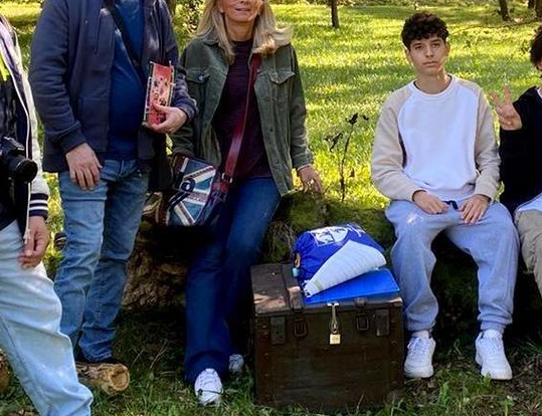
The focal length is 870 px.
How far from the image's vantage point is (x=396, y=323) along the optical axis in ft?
13.3

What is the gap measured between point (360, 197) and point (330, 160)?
1492mm

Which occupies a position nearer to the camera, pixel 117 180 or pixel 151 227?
pixel 117 180

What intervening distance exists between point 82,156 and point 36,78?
377 mm

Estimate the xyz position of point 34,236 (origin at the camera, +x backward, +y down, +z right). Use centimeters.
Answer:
(-343, 11, -90)

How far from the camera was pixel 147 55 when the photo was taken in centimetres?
403

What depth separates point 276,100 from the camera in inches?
179

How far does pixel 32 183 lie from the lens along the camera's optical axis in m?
3.41

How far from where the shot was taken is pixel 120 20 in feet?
13.0

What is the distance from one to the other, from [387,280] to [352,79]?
985 cm

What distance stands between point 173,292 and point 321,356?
1279mm

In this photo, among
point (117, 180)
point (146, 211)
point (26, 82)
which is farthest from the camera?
point (146, 211)

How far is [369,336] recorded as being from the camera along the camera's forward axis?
13.3 ft

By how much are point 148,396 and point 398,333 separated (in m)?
1.24

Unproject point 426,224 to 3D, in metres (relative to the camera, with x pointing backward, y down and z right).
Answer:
(-4.43, 0.09, 0.80)

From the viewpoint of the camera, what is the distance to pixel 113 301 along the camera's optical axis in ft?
14.5

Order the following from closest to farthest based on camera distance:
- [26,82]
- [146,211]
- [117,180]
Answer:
[26,82], [117,180], [146,211]

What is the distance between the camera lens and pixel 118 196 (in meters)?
4.18

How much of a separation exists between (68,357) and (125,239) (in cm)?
75

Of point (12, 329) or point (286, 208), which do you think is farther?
point (286, 208)

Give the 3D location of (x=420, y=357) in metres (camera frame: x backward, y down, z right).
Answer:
(-4.30, 0.75, 0.75)

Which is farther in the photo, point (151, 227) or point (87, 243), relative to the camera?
point (151, 227)

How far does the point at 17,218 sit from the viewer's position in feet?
11.2
